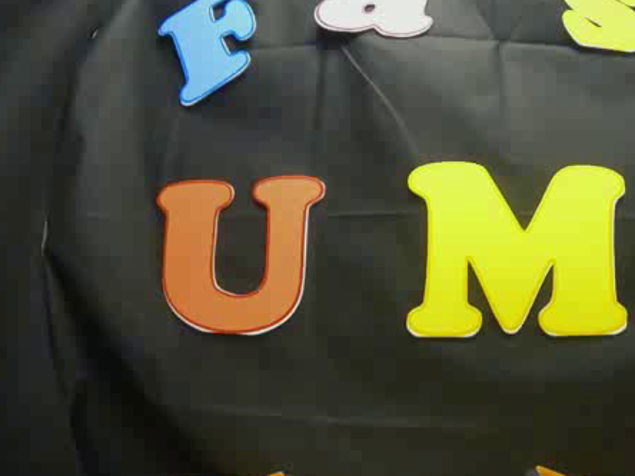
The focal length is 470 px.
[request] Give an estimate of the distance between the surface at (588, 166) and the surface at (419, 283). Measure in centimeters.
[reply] 34.5 centimeters
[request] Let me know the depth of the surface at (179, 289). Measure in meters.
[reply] 0.766 meters
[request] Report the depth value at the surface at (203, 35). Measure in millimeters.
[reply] 841 millimeters
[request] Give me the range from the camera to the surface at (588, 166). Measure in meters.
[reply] 0.620 meters
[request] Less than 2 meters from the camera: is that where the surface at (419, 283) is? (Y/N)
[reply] Y
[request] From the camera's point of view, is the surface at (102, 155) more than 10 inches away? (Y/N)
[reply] Y
